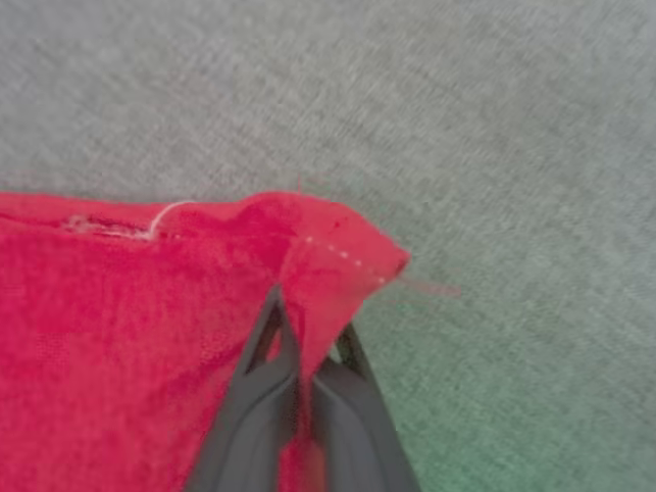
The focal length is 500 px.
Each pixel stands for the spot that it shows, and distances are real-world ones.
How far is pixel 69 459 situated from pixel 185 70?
93 millimetres

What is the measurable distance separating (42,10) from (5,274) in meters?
0.07

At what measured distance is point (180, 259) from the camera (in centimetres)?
11.1

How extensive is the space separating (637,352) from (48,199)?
14.0 centimetres

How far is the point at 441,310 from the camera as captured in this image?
120mm

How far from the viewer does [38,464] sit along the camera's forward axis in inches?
4.04

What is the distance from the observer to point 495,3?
0.449 feet

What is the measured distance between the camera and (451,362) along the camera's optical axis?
0.387 ft

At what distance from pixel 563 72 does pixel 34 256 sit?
14.0 cm

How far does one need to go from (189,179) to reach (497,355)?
0.08m

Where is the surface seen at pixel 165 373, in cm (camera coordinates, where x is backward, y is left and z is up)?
(-10.7, 3.4, -2.7)

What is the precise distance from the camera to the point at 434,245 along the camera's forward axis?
4.80 inches

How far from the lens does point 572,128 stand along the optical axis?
0.13 metres

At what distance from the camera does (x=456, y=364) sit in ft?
0.39

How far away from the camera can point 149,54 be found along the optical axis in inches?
4.95

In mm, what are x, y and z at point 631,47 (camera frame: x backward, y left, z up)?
(-139, -84, 55)

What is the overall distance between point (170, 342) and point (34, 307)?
0.104 feet

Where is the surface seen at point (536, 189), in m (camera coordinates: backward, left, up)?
(-0.127, -0.051, 0.014)
